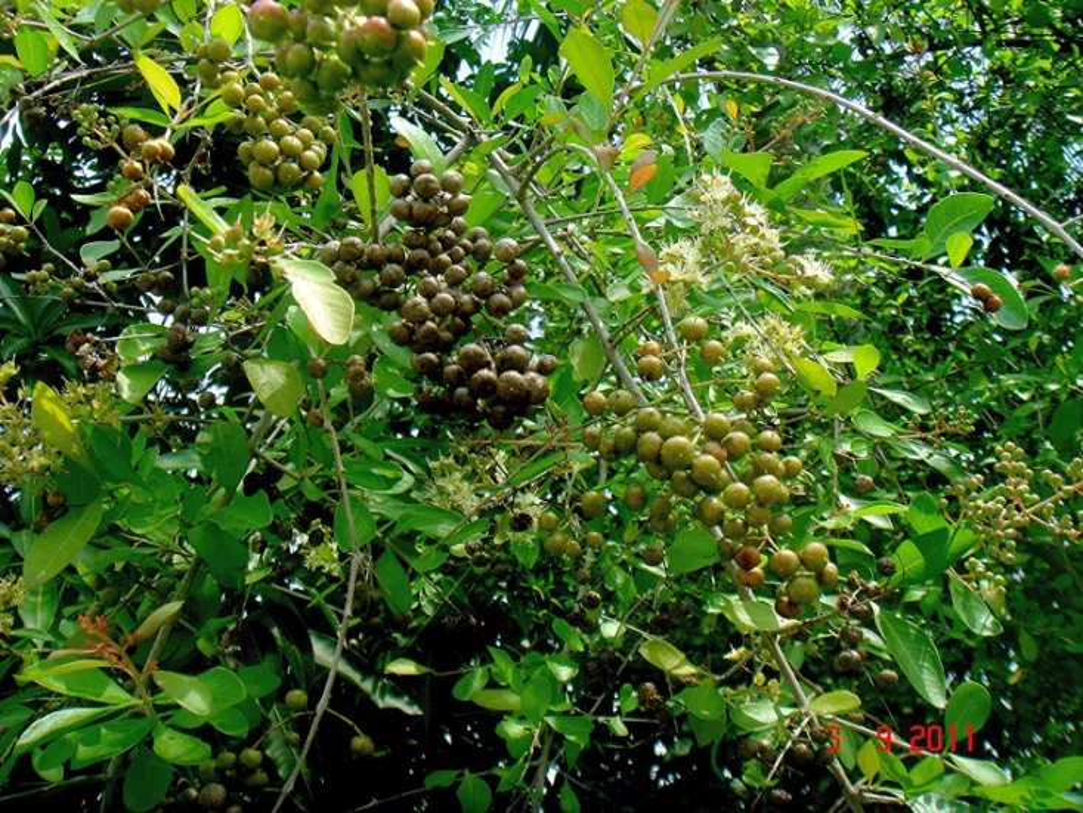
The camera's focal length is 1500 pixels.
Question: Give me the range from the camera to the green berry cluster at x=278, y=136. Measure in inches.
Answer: 13.7 in

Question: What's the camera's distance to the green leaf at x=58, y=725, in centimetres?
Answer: 30.8 cm

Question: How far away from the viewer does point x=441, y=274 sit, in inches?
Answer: 13.4 in

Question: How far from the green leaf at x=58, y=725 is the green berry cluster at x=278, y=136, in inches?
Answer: 5.5 in

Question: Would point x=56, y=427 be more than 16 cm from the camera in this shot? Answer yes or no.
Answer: yes

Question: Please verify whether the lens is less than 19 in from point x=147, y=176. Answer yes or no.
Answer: yes

